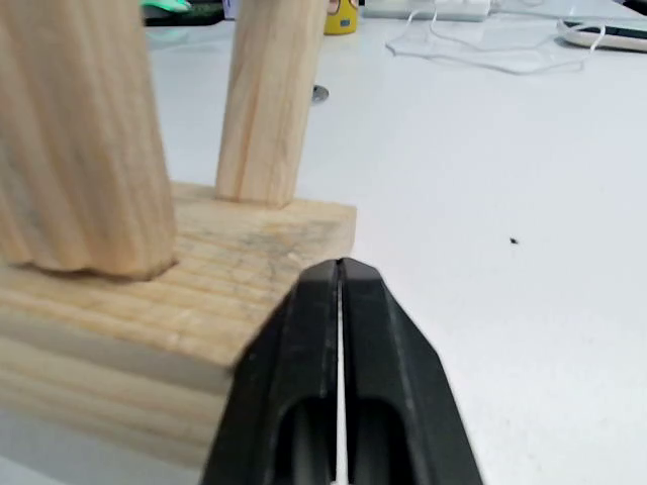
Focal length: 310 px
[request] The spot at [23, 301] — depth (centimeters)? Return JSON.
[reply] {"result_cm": 8.7}
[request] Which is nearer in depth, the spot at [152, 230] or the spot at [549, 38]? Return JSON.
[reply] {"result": "spot at [152, 230]"}
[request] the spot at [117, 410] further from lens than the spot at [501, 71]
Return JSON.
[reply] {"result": false}
